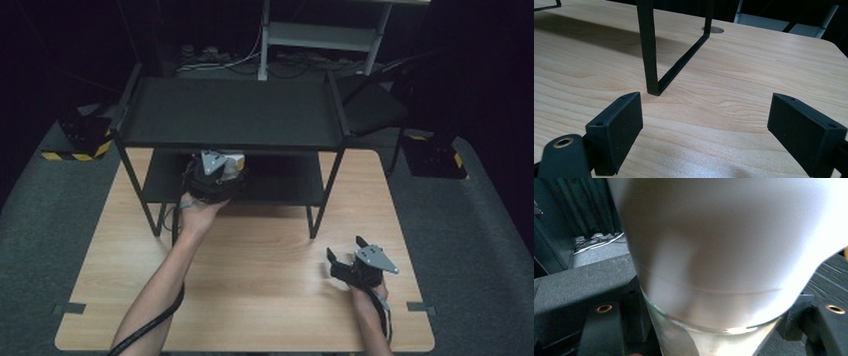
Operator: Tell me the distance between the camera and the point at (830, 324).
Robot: Depth: 60 millimetres.
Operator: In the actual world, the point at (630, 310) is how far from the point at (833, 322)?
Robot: approx 86 millimetres
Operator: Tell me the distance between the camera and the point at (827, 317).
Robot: I'd estimate 63 millimetres.
